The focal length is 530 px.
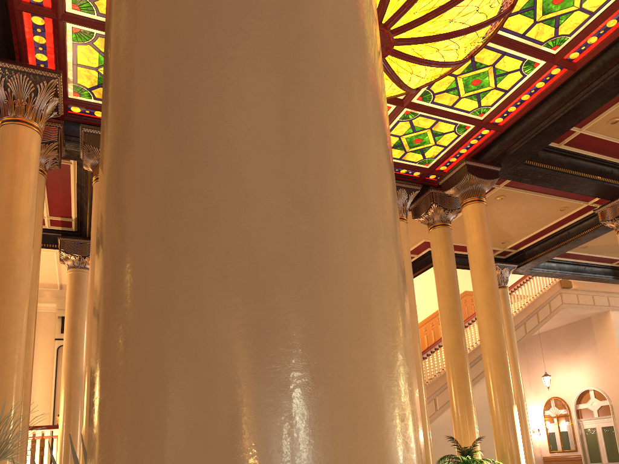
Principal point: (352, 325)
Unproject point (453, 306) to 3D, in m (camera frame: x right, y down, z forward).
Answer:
(1.54, -0.29, 7.89)

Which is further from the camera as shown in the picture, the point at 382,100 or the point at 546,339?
the point at 546,339

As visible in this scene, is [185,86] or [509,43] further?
[509,43]

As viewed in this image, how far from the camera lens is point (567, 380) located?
59.1 ft

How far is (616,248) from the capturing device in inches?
491

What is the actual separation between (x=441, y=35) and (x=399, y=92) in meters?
1.05

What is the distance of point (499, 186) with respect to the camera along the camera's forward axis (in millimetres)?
8904

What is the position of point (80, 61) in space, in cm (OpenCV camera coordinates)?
(-282, -272, 540)

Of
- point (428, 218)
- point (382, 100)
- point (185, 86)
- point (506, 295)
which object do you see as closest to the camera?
point (185, 86)

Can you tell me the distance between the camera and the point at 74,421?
809cm

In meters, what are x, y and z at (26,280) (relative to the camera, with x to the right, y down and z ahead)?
(-2.93, -0.41, 4.74)

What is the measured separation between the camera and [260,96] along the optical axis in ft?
1.63

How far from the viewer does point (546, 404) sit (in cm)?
1877

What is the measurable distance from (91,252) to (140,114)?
6.04 meters

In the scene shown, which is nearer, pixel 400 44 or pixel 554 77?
pixel 400 44

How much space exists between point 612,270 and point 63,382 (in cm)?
1289

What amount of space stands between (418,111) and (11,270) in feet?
15.9

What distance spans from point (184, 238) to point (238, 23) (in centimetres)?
23

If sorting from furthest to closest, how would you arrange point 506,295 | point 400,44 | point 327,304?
point 506,295
point 400,44
point 327,304

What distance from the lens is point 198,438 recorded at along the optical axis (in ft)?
1.37

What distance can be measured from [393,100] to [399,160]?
1.42m

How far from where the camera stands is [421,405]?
7176 millimetres

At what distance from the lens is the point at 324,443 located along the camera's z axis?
1.42ft
